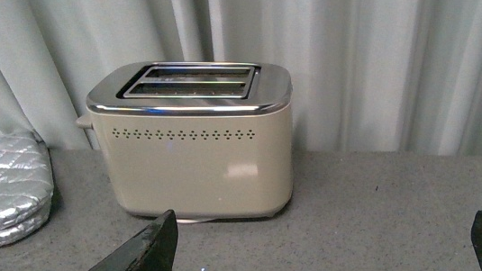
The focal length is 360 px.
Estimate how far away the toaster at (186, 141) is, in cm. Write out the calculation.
Actual size ~ 23.9 cm
Opposite edges: (98, 141), (291, 141)
Size in pixels = 291 - 98 = 193 px
Depth = focal length * actual size / size in pixels = 360 * 23.9 / 193 = 44.6 cm
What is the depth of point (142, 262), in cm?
7.8
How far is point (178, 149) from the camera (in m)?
0.43
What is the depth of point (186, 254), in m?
0.45
